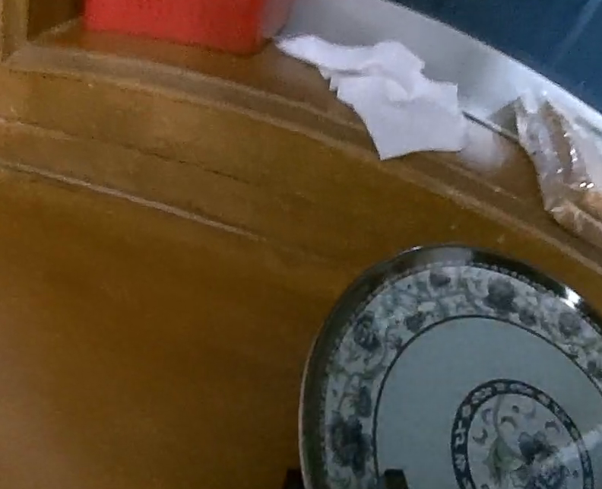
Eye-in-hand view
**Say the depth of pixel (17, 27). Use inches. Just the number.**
9.0

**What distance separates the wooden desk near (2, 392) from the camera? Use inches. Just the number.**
7.2

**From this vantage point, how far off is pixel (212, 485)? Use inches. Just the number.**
7.2

